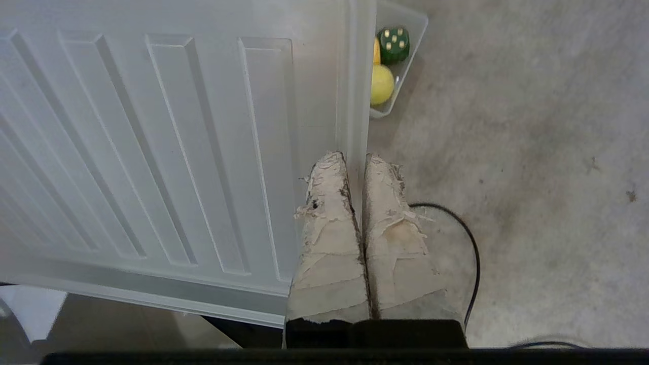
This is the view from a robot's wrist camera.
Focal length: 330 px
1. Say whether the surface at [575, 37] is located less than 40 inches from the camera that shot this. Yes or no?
Yes
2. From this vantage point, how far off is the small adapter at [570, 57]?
No small adapter in view, so I can't say.
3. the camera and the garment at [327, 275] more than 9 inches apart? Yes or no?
The camera can't see the garment from here.
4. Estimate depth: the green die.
21.1 inches
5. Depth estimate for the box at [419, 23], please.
20.3 inches
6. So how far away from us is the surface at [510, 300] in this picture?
21.6 inches
